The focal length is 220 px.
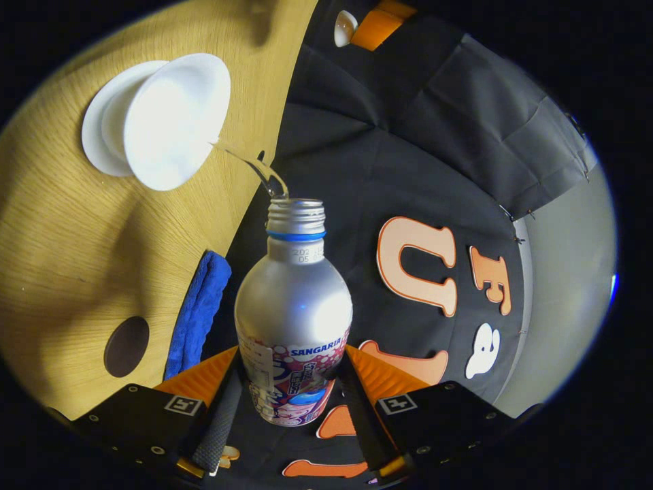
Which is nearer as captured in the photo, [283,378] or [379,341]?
[283,378]

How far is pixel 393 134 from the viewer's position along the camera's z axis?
623mm

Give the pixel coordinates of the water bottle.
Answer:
[294,320]

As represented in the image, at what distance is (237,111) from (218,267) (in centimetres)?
30.6

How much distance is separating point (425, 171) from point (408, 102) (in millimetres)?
317

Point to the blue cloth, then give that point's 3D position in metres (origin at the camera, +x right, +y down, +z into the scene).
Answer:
[198,309], at (-0.224, 0.131, 0.323)

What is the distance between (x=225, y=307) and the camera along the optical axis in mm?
387

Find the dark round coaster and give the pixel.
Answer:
(126, 346)

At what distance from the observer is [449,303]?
0.483 m

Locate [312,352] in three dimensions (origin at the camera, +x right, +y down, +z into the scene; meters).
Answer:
(-0.004, 0.053, 0.083)

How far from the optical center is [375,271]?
18.35 inches

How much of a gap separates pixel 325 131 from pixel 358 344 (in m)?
0.647

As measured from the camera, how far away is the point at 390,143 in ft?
1.985

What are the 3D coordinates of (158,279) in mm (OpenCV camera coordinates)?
(-206, 49, 209)

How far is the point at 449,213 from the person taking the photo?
23.67 inches

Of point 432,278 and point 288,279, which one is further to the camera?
point 432,278

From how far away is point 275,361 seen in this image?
0.270 feet

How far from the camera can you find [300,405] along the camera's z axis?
97 millimetres

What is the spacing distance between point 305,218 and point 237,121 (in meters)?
0.299

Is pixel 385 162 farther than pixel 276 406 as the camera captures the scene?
Yes
